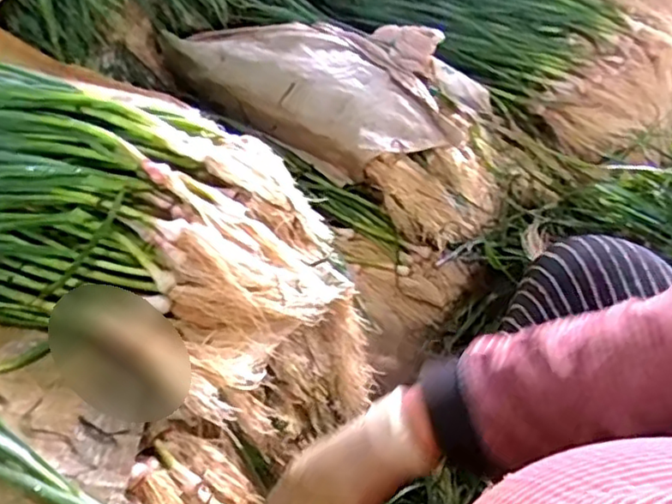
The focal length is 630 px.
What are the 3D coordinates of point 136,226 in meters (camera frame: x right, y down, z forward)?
(-0.176, -0.022, 0.560)

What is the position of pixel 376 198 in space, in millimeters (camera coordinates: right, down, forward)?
(58, -76, 904)

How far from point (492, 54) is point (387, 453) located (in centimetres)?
84.8

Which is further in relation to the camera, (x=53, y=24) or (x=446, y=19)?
(x=446, y=19)

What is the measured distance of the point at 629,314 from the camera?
372mm

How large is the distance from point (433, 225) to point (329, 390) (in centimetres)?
28.3

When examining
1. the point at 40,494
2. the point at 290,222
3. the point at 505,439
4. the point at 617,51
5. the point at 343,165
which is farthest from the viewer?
the point at 617,51

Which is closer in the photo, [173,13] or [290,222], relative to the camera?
[290,222]

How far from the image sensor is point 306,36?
1014mm

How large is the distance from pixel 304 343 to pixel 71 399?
8.87 inches

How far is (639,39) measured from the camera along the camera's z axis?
101.5 centimetres

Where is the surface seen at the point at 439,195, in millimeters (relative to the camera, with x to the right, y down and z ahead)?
(137, -74, 841)

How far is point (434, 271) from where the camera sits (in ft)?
2.859

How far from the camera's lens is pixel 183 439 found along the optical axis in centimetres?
51.9

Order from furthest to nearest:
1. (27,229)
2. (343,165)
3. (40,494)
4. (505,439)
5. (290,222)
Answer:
(343,165) > (290,222) > (27,229) > (40,494) > (505,439)

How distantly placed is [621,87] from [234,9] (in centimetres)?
65.7

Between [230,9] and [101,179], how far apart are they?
0.642 m

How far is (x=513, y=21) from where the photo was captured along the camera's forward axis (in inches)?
42.17

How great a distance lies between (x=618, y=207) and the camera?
84.0 centimetres

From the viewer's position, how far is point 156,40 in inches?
43.89

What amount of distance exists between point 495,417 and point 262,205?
12.24 inches

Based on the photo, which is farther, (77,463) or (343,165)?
(343,165)

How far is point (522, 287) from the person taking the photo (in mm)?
563
